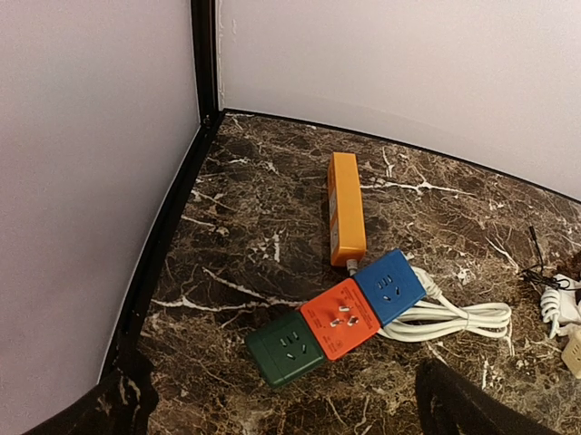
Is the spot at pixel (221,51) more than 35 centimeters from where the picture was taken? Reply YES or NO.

YES

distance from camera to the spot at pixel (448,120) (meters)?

The spot at pixel (448,120) sits about 0.491 meters away.

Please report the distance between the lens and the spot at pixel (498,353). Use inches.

12.7 inches or so.

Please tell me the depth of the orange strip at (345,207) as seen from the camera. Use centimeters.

Somewhere near 36.9 centimeters.

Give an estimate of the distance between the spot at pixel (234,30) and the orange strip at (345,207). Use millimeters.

The distance is about 329 millimeters.

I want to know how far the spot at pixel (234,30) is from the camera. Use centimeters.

43.0 centimeters.

